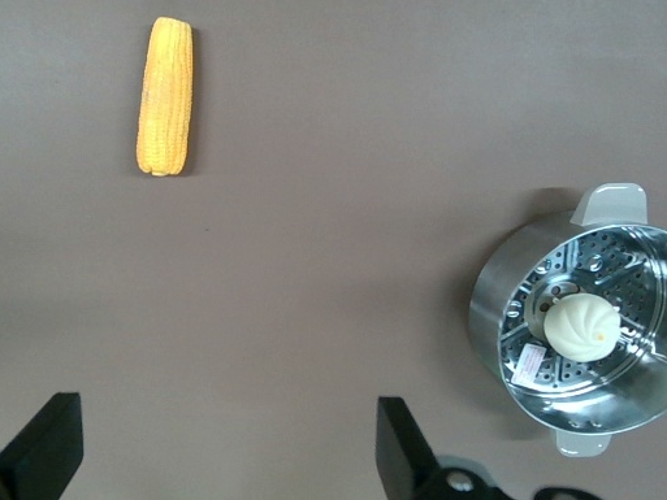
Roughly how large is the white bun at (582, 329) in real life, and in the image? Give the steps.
Real size ~ 7.9 cm
Edges: (582, 294), (582, 362)
Size in pixels = 362 - 294 = 68 px
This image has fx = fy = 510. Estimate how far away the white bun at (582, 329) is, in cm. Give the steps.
Depth = focal length * real size / size in pixels = 510 * 7.9 / 68 = 59.2 cm
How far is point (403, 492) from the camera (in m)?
0.119
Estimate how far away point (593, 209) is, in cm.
50.6
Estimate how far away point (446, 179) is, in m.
0.563
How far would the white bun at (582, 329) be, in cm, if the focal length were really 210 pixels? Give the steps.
Depth = focal length * real size / size in pixels = 210 * 7.9 / 68 = 24.4 cm
